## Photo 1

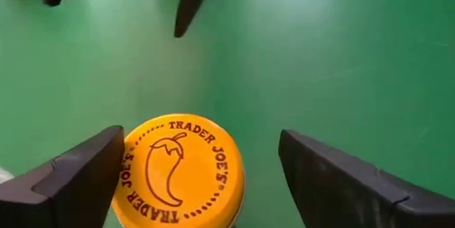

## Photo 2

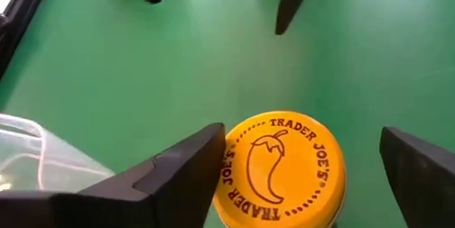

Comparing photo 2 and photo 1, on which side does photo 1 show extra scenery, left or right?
right
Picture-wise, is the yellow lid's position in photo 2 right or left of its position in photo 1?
right
